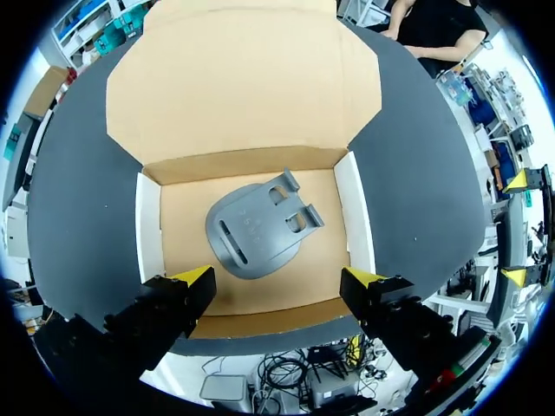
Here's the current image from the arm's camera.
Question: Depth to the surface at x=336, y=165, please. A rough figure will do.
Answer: The camera is 180 mm from the surface at x=336, y=165.

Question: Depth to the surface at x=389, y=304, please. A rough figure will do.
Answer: The camera is 54 mm from the surface at x=389, y=304.

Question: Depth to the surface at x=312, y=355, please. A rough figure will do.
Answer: The camera is 699 mm from the surface at x=312, y=355.

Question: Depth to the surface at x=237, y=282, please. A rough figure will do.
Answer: The camera is 156 mm from the surface at x=237, y=282.

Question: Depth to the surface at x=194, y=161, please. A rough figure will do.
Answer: The camera is 142 mm from the surface at x=194, y=161.

